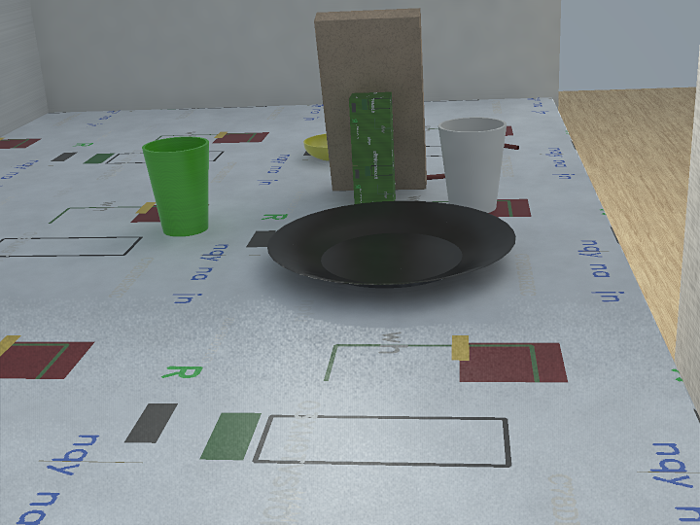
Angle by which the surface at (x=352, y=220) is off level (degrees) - 24 deg
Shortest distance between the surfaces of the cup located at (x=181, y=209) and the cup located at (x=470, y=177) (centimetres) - 25.6cm
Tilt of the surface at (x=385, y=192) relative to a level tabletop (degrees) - 90 deg
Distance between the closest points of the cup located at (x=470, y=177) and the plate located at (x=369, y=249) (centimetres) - 3.4cm
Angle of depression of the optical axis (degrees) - 21 deg
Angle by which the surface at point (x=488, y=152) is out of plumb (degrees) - 7 deg
